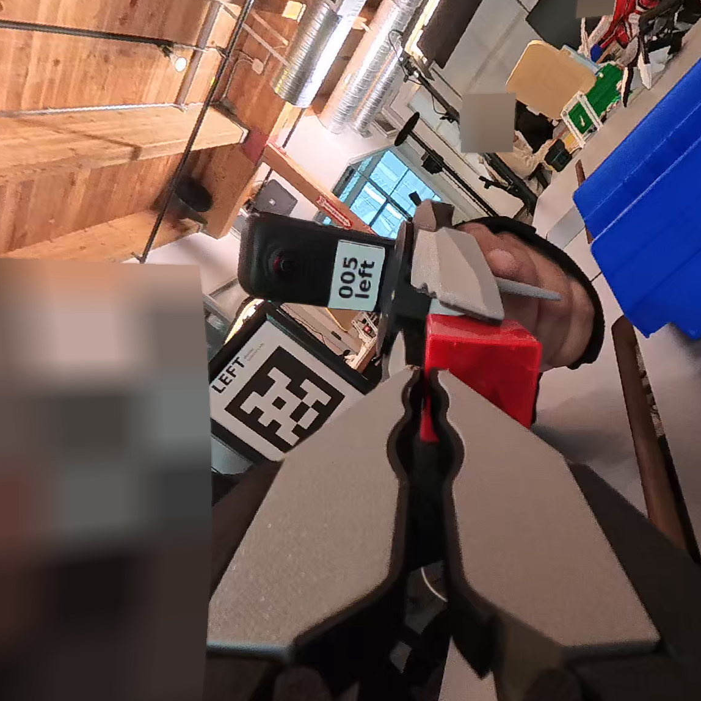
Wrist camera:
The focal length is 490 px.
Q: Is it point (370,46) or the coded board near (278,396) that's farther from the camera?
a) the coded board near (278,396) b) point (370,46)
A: b
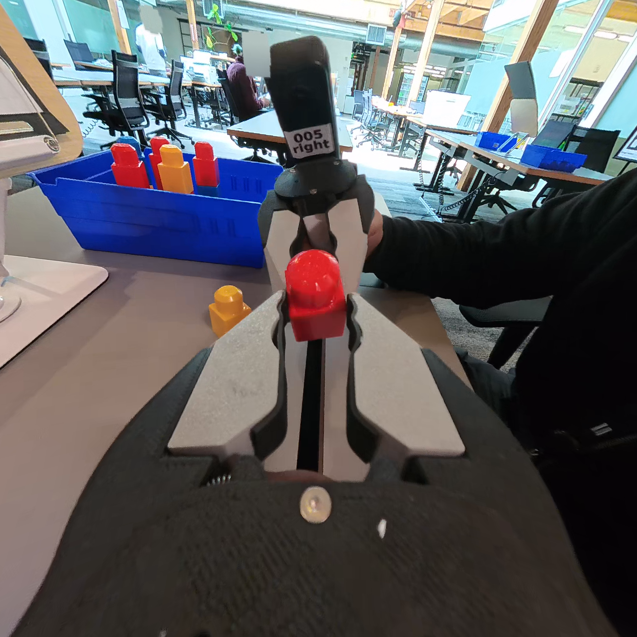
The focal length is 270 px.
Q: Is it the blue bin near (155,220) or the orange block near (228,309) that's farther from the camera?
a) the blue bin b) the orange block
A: a
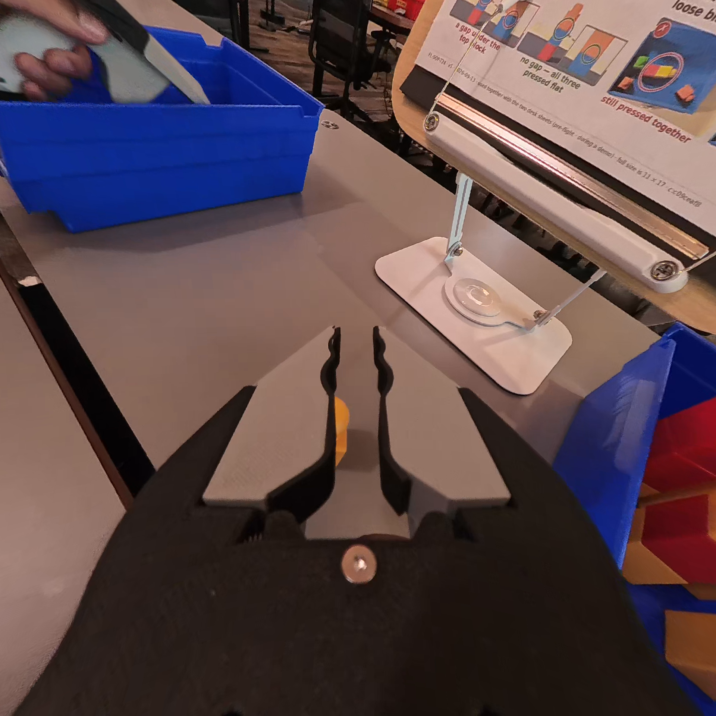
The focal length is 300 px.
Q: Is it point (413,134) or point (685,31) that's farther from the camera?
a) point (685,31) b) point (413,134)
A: b
